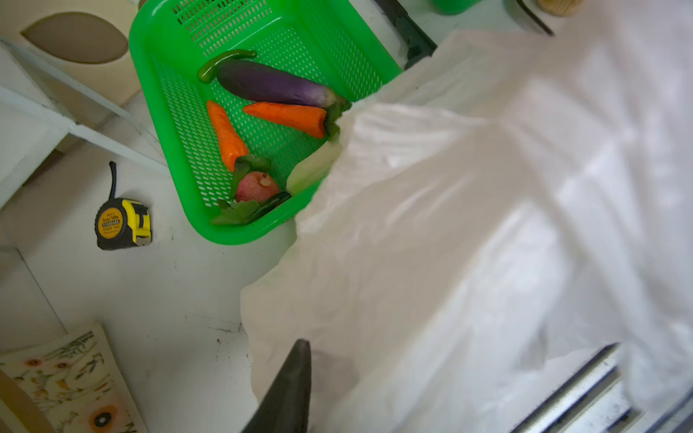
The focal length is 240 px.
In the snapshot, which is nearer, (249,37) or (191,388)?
(191,388)

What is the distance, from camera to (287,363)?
79 mm

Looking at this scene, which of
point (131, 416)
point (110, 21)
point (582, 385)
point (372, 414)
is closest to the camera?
point (372, 414)

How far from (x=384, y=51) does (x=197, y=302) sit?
0.38 m

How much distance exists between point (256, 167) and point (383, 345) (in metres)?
0.30

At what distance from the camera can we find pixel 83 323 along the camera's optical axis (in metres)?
0.35

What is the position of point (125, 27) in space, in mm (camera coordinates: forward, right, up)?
(395, -362, 289)

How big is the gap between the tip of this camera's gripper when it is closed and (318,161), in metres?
0.23

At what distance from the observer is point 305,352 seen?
0.08 metres

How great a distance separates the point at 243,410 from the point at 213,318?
111 millimetres

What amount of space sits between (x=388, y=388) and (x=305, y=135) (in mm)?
332

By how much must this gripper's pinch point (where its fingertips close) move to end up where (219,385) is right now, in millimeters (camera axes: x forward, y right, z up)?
(211, -160, -149)

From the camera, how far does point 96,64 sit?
1.322ft

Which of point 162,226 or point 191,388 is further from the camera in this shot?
point 162,226

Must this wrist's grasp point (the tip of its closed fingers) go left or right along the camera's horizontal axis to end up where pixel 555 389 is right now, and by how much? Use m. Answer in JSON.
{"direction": "right", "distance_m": 0.218}

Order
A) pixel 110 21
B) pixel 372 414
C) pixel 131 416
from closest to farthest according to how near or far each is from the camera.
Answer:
pixel 372 414 → pixel 131 416 → pixel 110 21

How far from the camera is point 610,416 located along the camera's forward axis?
0.24 metres

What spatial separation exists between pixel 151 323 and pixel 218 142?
258 millimetres

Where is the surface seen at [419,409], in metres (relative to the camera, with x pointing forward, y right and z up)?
(0.066, 0.020, -0.049)

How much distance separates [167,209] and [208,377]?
23.5 centimetres

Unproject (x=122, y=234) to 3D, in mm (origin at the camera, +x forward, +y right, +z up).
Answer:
(340, -316, -25)

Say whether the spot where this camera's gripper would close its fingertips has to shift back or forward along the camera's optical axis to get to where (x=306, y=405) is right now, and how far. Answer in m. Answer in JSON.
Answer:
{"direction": "back", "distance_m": 0.019}

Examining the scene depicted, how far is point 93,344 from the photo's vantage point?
33.2 cm

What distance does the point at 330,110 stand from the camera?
32.1 centimetres

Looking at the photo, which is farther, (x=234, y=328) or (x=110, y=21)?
(x=110, y=21)

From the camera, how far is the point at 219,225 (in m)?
0.25

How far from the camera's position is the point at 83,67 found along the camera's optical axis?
0.40m
